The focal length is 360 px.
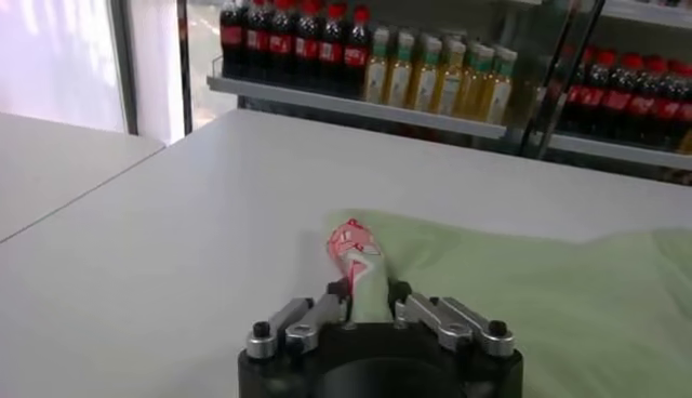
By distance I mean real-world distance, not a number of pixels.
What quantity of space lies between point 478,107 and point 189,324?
1.033 metres

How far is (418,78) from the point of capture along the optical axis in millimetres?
1013

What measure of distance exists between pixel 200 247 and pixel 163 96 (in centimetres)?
178.2

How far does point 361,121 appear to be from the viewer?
1.290 metres

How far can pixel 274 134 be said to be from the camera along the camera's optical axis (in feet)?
1.555

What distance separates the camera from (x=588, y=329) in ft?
0.751

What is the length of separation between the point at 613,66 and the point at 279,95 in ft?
3.105

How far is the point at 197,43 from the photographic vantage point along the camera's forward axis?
5.084 ft

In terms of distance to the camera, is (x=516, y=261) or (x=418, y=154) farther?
(x=418, y=154)

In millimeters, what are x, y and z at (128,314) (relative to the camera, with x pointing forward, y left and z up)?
(194, 120, -60)

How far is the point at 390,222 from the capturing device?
30.7 centimetres

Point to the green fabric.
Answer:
(369, 293)

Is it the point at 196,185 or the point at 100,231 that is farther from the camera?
the point at 196,185

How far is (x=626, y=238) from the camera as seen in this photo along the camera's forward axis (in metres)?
0.351

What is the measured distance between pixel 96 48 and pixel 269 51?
3.976ft

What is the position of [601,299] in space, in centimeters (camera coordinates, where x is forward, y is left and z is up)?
(26.3, -19.0, -7.0)

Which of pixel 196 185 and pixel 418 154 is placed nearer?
pixel 196 185

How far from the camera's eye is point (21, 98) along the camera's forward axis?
5.908 ft
